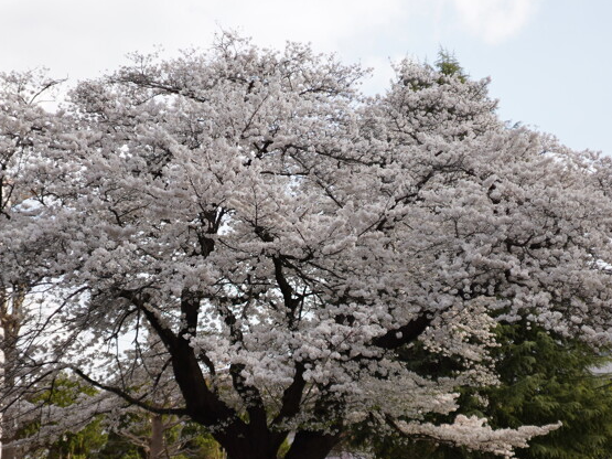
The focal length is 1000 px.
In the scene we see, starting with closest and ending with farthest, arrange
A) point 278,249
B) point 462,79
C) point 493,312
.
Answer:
point 278,249 → point 493,312 → point 462,79

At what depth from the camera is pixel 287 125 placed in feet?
56.8

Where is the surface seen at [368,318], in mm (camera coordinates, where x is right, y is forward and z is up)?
(974, 15501, -1379)

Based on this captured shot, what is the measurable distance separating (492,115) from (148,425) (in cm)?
2255

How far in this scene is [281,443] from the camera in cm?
1796

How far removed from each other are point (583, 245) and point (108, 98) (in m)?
9.04

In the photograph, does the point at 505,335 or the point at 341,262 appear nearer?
the point at 341,262

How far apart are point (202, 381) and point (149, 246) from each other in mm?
2657

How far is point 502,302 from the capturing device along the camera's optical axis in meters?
16.1

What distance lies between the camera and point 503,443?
1820 cm

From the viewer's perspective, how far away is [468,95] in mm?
20866

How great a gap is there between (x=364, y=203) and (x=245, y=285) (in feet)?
8.82

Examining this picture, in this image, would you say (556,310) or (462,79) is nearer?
(556,310)

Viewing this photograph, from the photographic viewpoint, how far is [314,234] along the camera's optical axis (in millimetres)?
15551

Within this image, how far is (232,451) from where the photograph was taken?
17.3 meters

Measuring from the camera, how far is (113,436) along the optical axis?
48.9 meters

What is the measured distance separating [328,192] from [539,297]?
444 cm

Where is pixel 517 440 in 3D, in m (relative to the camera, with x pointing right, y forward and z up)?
(3.88, 18.27, -3.87)

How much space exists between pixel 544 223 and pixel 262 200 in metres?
4.54

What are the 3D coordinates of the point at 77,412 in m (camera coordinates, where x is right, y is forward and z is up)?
(-4.32, 18.68, -3.45)

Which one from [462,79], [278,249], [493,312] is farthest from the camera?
[462,79]

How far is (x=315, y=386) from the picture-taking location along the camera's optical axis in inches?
649

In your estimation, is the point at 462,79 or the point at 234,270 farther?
the point at 462,79
